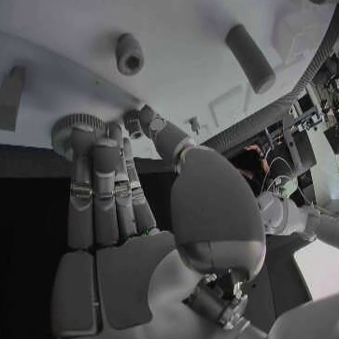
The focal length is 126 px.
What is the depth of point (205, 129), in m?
0.25
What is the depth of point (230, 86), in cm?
13.3
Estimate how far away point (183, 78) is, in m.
0.10
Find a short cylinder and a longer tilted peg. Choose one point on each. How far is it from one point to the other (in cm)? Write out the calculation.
Short cylinder: at (130, 52), depth ≈ 4.7 cm
Longer tilted peg: at (248, 57), depth ≈ 5.4 cm
Offset in the image plane ≈ 6.7 cm
Depth offset = 5.4 − 4.7 = 0.7 cm
Distance = √(offset in the image plane² + depth offset²) = √(6.7² + 0.7²) = 6.7 cm
